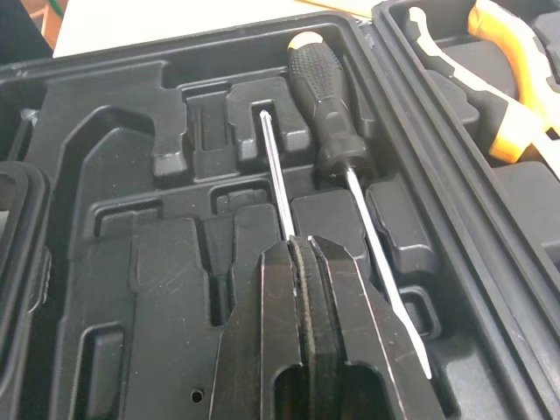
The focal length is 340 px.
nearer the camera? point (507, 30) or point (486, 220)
point (486, 220)
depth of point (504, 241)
102 millimetres
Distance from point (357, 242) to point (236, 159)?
62 millimetres
